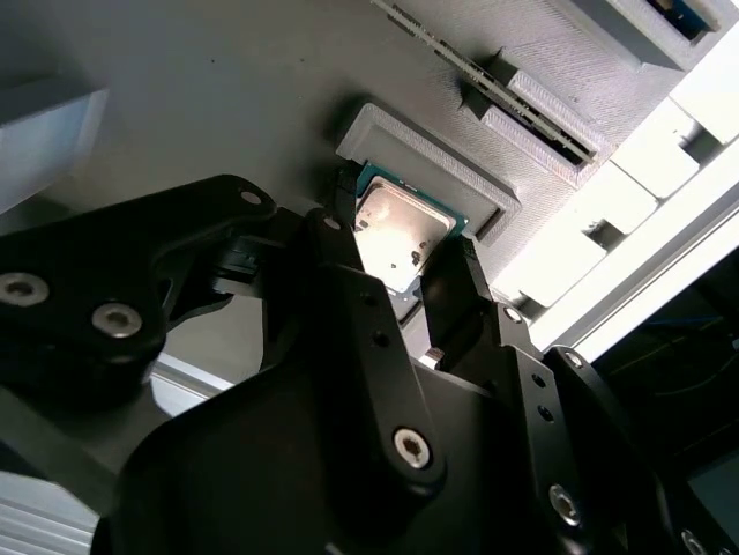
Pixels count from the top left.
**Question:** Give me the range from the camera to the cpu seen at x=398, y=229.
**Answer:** Estimated at 0.14 m.

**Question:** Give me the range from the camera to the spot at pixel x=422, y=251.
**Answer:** Estimated at 0.15 m.

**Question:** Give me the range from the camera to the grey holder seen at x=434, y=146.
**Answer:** Estimated at 0.13 m.

